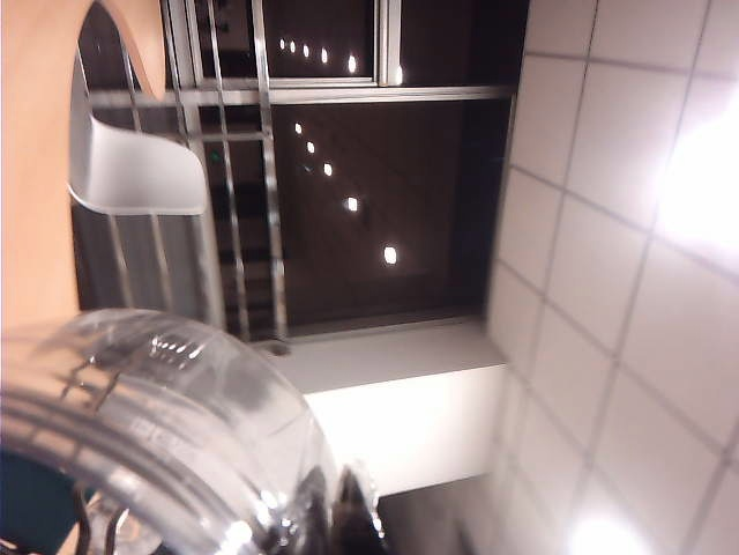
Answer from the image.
Relative to the camera, the spot at pixel (x=298, y=43) sits at a depth of 2.64 meters.
Along the camera's viewing axis, the spot at pixel (x=337, y=297) is 3.28 meters out.
The camera is separated from the spot at pixel (x=609, y=283) by 2.19 meters.
Looking through the camera, the spot at pixel (x=343, y=98) is about 2.76 meters away.
Of the spot at pixel (x=56, y=149) and the spot at pixel (x=403, y=387), the one sitting further away is the spot at pixel (x=403, y=387).
As far as I can tell, the spot at pixel (x=510, y=445) is 3.05 meters from the camera.
Straight-line distance, the spot at pixel (x=609, y=283) to the spot at pixel (x=337, y=297): 1.63 meters.
